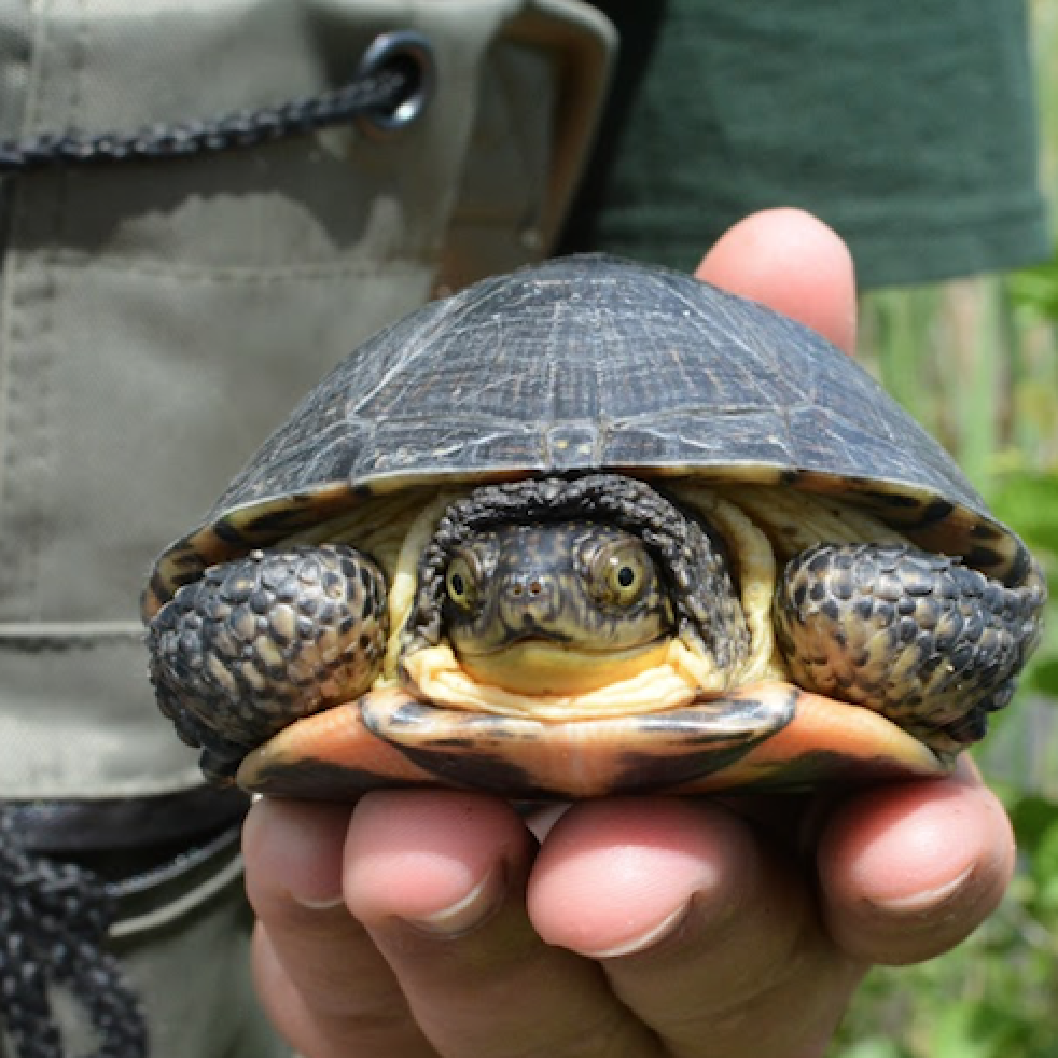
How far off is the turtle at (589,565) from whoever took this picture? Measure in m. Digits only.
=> 0.238
